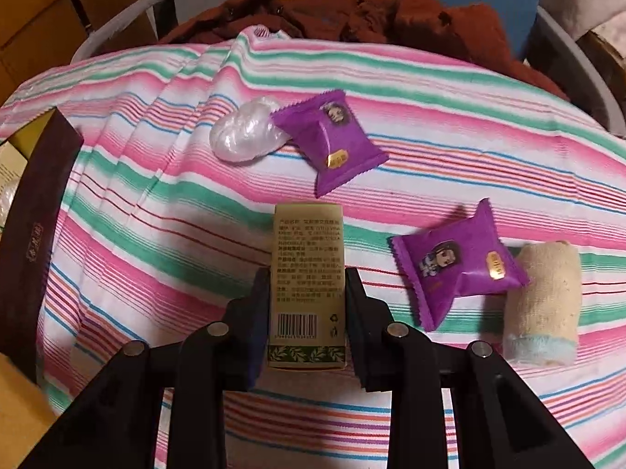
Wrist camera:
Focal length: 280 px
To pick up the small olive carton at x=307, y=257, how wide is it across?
~28 mm.
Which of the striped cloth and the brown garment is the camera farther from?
The brown garment.
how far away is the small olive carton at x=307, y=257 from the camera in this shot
~109 mm.
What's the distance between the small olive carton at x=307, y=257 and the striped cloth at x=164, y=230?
~102 mm.
